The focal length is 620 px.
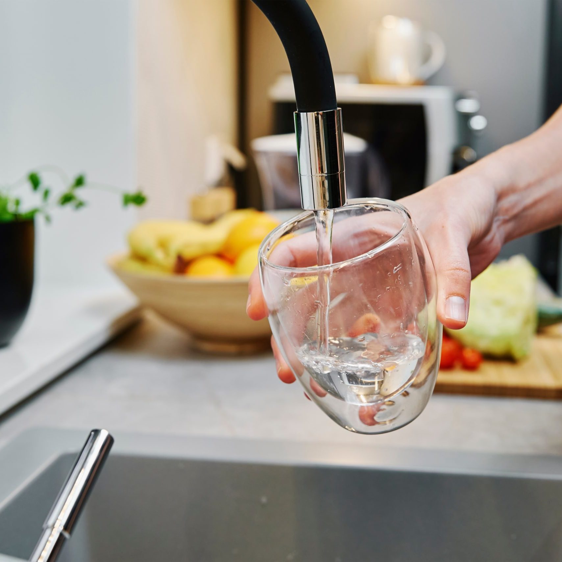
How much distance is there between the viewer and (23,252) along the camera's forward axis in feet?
2.44

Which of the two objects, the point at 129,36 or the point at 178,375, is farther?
the point at 129,36

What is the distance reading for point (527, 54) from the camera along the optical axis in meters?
2.87

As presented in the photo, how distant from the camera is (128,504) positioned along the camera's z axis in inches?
20.6

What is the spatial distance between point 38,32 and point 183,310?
0.64 m

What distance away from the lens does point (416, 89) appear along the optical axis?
8.77 ft

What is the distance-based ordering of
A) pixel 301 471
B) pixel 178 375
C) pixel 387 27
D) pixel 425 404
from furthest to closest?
pixel 387 27 > pixel 178 375 > pixel 301 471 > pixel 425 404

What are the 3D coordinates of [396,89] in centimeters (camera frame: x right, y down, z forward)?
(49, -81, 263)

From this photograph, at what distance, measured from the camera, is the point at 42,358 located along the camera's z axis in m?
0.73

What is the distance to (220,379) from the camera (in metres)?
0.78

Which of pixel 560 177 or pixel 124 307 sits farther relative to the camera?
pixel 124 307

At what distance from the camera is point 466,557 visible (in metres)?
0.50

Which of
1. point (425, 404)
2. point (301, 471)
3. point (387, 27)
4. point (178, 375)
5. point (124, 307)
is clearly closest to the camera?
point (425, 404)

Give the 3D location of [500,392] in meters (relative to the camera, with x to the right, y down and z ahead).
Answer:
(0.26, 0.13, 0.74)

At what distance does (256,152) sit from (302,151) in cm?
238

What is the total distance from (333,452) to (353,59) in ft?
8.63

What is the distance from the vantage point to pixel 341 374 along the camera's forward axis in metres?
0.34

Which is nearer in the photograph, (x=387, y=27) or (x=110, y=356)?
(x=110, y=356)

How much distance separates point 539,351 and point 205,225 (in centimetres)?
115

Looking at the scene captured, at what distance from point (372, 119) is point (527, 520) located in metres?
2.22

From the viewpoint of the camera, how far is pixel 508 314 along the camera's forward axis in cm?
81

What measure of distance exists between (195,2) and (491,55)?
64.2 inches

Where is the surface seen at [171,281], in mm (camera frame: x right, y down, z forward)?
(-141, 0, 801)
